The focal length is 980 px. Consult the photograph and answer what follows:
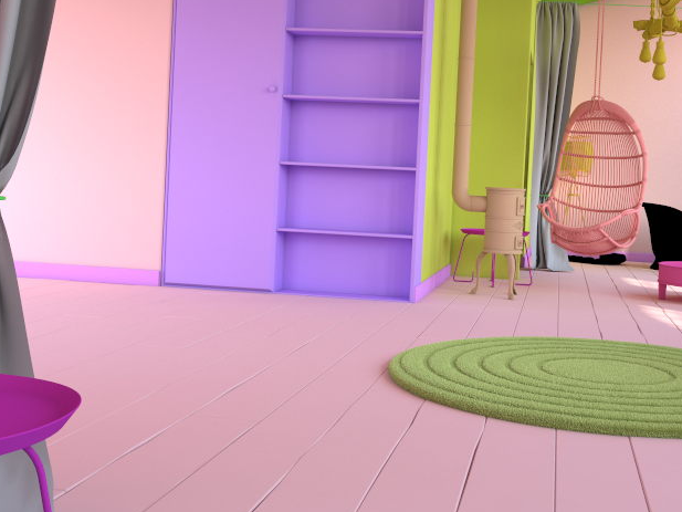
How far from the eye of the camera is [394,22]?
692 centimetres

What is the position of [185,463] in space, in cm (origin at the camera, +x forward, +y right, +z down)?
(290, -45, 60)

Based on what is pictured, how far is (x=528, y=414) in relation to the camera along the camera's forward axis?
3.49 m

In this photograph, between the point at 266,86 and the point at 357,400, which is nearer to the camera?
the point at 357,400

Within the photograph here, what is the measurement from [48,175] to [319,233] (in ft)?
6.69

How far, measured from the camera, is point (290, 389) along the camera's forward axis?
12.9ft

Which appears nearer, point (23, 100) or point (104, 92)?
point (23, 100)

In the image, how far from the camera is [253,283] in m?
7.01

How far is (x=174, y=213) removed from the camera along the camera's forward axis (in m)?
7.11

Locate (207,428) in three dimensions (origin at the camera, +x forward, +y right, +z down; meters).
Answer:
(3.30, -0.44, 0.56)

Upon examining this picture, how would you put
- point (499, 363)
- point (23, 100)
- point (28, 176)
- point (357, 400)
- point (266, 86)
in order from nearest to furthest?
1. point (23, 100)
2. point (357, 400)
3. point (499, 363)
4. point (266, 86)
5. point (28, 176)

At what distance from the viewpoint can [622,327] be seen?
5997mm

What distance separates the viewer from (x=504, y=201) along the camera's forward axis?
286 inches

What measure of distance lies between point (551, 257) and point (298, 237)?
11.9 feet

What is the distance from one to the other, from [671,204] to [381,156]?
19.2ft

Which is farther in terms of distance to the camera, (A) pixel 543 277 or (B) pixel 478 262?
(A) pixel 543 277

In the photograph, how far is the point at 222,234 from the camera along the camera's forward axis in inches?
277

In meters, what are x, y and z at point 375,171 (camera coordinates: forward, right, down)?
(7.02, 0.25, -0.60)

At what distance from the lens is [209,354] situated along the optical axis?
4611 millimetres

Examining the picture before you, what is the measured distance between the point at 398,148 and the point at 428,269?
3.36 ft

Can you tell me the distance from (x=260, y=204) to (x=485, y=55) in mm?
2940

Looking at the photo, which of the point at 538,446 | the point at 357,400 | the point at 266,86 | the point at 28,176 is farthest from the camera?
the point at 28,176

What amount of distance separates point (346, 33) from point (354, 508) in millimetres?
4833
